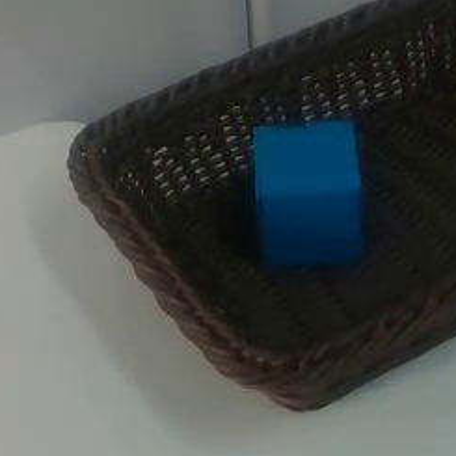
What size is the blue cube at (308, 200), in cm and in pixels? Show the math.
Physical span ≈ 6.9 cm
Edges: (304, 124), (313, 265)
Apparent span = sqrt((313 - 304)^2 + (265 - 124)^2) = 141 px
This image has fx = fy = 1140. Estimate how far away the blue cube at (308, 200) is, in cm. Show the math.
Distance = focal length * physical span / apparent span = 1140 * 6.9 / 141 = 55.8 cm
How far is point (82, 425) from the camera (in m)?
0.541
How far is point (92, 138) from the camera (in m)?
0.553
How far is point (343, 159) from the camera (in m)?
0.546
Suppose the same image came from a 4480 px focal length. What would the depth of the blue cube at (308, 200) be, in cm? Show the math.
Distance = focal length * physical span / apparent span = 4480 * 6.9 / 141 = 219.2 cm
